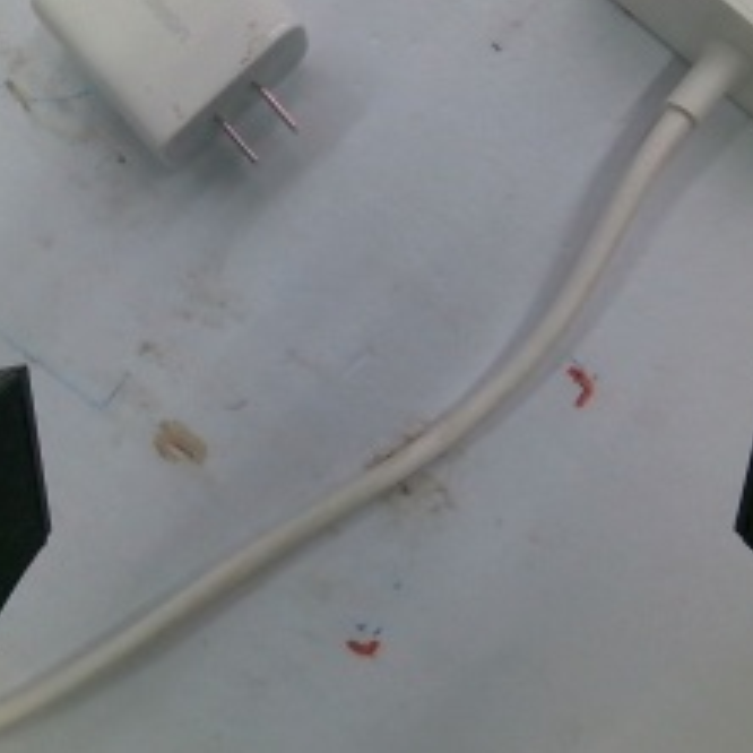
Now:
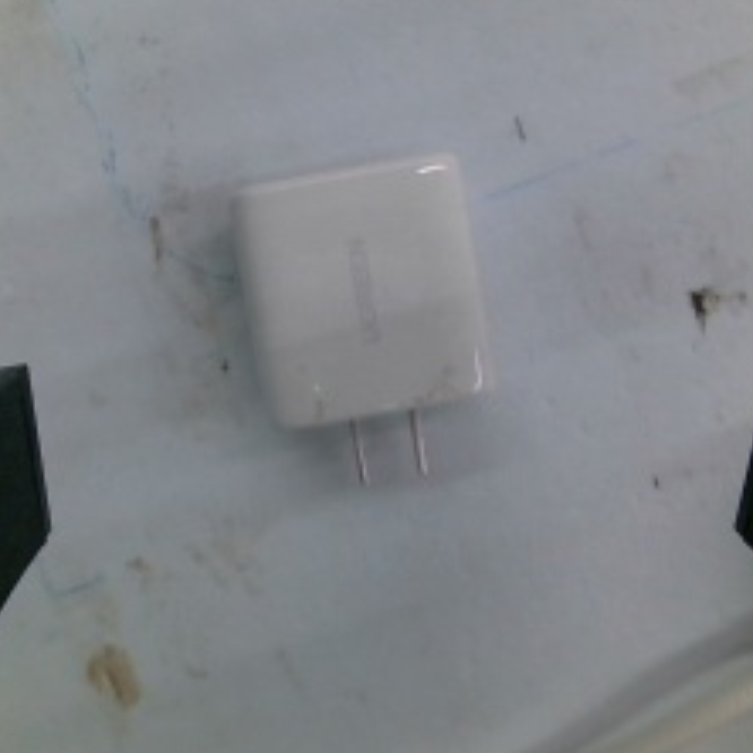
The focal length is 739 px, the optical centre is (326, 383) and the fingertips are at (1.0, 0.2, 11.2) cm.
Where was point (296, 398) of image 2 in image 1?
[156, 113]
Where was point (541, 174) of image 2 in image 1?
out of view
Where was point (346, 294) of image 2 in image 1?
[146, 15]
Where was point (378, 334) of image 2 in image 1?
[186, 29]
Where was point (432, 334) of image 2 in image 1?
out of view
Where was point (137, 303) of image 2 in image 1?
[32, 152]
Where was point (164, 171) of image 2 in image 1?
out of view
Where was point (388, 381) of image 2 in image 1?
[215, 61]
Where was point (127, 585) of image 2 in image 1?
[148, 368]
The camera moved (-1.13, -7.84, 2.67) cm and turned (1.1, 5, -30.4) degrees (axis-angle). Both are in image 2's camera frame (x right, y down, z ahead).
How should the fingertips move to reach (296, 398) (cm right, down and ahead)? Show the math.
In image 1: (156, 113)
Lens distortion: small
Without the rotation = (156, 113) rotated by (-1.1, -5, 30.4) degrees = (251, 59)
Parallax in y = 59 - 398 = -339 px
Pixels from centre = 59 - 383 = -324 px
Depth = (focal length * move down - pixels from centre * move ahead) / parallax = (739 * (-7.84) - (-324) * 2.67) / (-339) = (-5793.76 - (-865.08)) / (-339) = -4928.68 / (-339) = 14.5 cm
Right of the camera = (x - centre x) * depth / focal length = (296 - 326) * 14.5 / 739 = -0.6 cm
Down from the camera = (y - centre y) * depth / focal length = (398 - 383) * 14.5 / 739 = 0.3 cm
Offset = (right, down, depth) - fingertips = (-0.6, 0.3, 14.5) - (1.0, 0.2, 11.2) = (-1.6, 0.1, 3.3) cm
Between the fingers? no
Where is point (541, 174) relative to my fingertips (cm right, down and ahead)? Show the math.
In image 1: out of view, so can't triangulate
Depth: about 16.8 cm
Right of the camera = (x - centre x) * depth / focal length = (541 - 326) * 16.8 / 739 = 4.9 cm
Down from the camera = (y - centre y) * depth / focal length = (174 - 383) * 16.8 / 739 = -4.8 cm
Offset = (right, down, depth) - fingertips = (4.9, -4.8, 16.8) - (1.0, 0.2, 11.2) = (3.9, -5.0, 5.6) cm
Between the fingers? no
